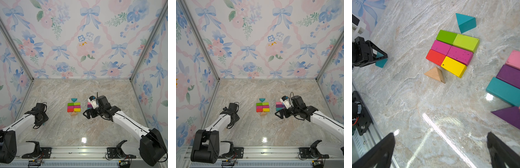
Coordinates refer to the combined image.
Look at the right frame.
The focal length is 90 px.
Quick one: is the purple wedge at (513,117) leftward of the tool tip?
No.

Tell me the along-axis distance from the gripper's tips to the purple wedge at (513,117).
2.2in.

